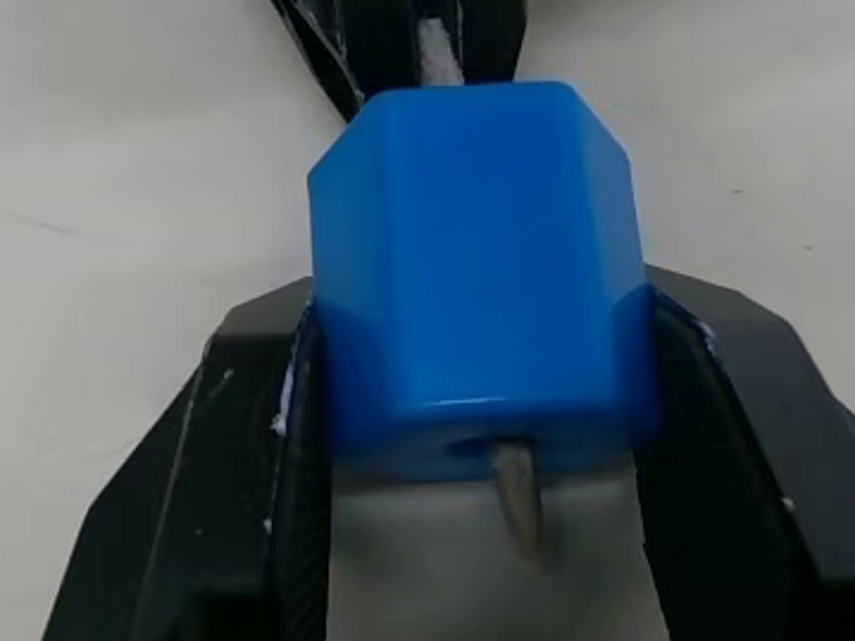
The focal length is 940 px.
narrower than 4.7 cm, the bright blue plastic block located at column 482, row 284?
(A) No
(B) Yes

(B) Yes

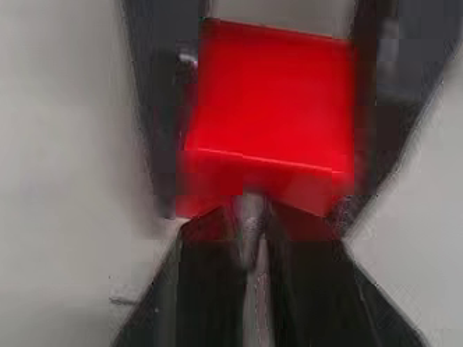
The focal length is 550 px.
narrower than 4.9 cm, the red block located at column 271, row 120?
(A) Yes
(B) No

(A) Yes

